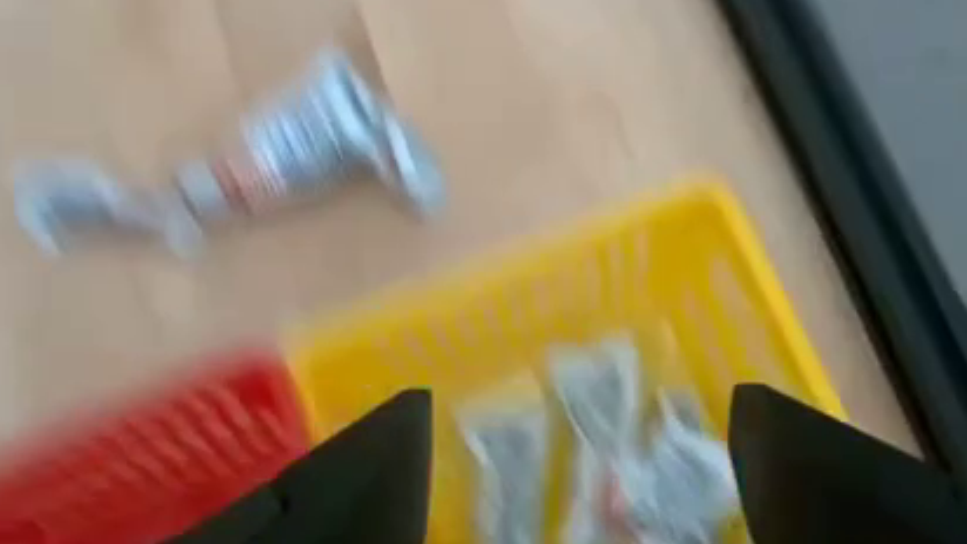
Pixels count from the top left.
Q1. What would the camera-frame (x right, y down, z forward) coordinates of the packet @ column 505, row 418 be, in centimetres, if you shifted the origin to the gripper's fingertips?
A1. [-1.0, 1.8, 10.3]

